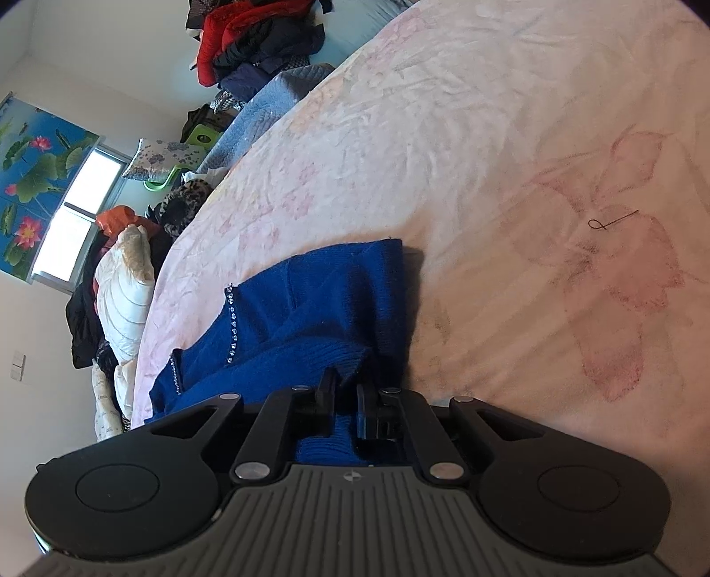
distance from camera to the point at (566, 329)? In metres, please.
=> 0.099
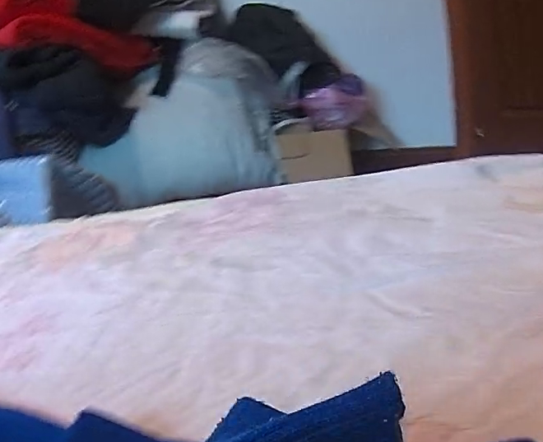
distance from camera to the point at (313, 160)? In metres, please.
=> 1.817
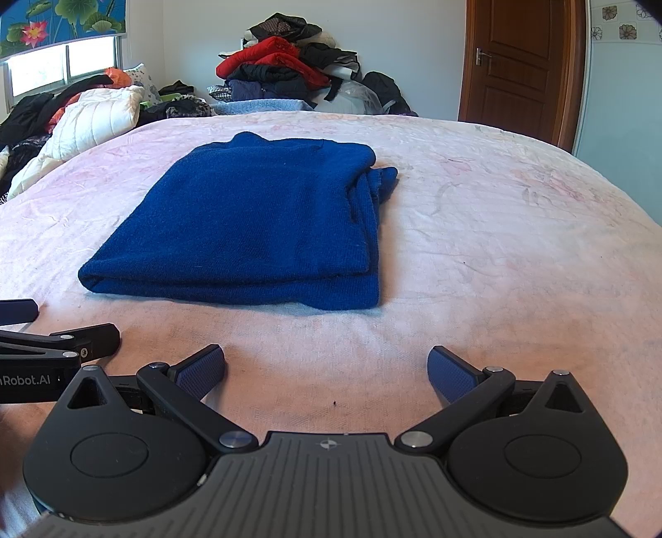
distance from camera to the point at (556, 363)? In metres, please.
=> 0.132
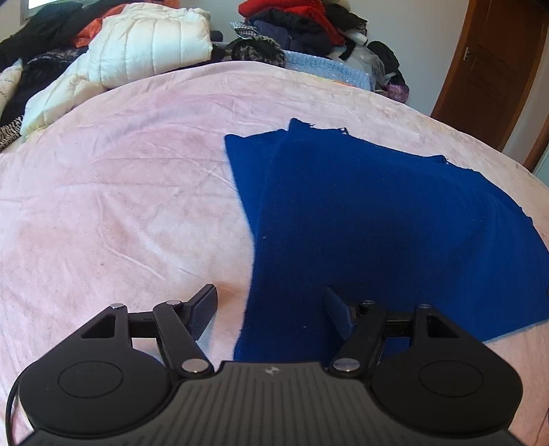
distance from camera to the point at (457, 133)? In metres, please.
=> 0.543
